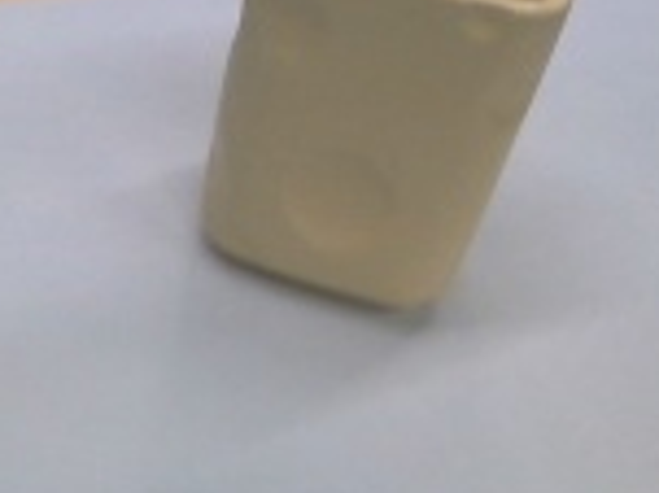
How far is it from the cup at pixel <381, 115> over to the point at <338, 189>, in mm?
27mm
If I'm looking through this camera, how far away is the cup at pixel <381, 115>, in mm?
253mm
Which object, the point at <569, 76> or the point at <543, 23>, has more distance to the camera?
the point at <569, 76>
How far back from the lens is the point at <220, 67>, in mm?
396mm
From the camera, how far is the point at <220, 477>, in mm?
243mm
